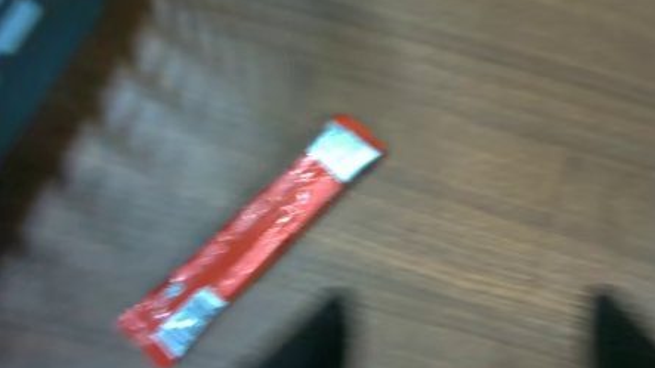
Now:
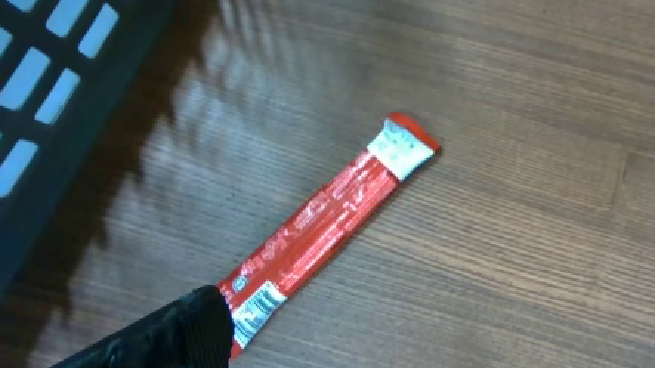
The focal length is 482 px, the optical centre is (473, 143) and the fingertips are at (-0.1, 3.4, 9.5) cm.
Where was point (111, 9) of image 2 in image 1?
[33, 4]
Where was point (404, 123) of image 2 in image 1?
[350, 125]
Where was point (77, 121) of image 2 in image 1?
out of view
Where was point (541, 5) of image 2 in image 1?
[487, 10]
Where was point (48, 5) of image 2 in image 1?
out of view
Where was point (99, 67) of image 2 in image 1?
[18, 65]
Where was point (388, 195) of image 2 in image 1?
[334, 197]
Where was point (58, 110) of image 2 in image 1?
out of view
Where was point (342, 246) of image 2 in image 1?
[285, 250]
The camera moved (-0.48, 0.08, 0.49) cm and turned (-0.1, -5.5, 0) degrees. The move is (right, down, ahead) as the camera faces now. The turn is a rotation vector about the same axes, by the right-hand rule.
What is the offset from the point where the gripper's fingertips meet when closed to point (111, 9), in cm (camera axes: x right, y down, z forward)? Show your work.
Match in image 1: (33, 4)
Lens distortion: small
Corrected for the turn = (33, 4) rotated by (0.1, 5.5, 0) degrees = (111, 14)
Disparity in y = 14 − 9 = 5 px, too small to triangulate
Depth ≈ 23.2 cm
Right of the camera ≈ -17.7 cm
Down from the camera ≈ -6.5 cm
From the fingertips = (right, down, depth) − fingertips = (-17.7, -6.5, 23.2) − (-0.1, 3.4, 9.5) = (-17.6, -9.9, 13.7) cm
Between the fingers? no
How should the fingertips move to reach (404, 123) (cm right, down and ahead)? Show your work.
Match in image 1: (350, 125)
Lens distortion: small
Corrected for the turn = (350, 125) rotated by (0.1, 5.5, 0) degrees = (398, 125)
Disparity in x = 398 − 404 = -6 px, too small to triangulate
Depth ≈ 26.8 cm
Right of the camera = (x − centre x) × depth / focal length = (404 − 473) × 26.8 / 482 = -3.8 cm
Down from the camera = (y − centre y) × depth / focal length = (123 − 143) × 26.8 / 482 = -1.1 cm
From the fingertips = (right, down, depth) − fingertips = (-3.8, -1.1, 26.8) − (-0.1, 3.4, 9.5) = (-3.7, -4.5, 17.3) cm
Between the fingers? no
